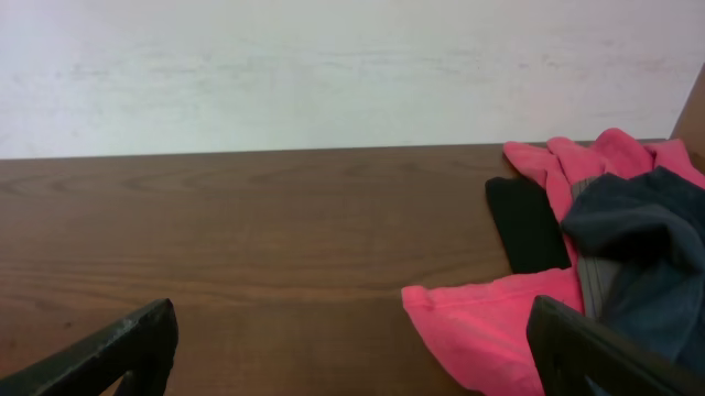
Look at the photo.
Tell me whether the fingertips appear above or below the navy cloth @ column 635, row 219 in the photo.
below
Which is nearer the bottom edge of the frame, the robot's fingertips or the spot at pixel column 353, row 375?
the spot at pixel column 353, row 375
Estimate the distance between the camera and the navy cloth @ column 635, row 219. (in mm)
266 mm
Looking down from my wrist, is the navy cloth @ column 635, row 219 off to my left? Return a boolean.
false
